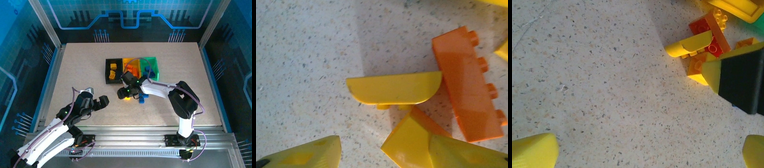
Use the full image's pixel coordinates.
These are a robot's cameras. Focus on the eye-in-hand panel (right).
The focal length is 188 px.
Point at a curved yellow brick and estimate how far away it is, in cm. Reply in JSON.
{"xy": [690, 46], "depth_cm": 23.1}
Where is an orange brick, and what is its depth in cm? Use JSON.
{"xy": [718, 31], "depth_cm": 26.4}
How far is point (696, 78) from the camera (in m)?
0.266
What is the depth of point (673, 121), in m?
0.244
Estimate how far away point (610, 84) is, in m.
0.205
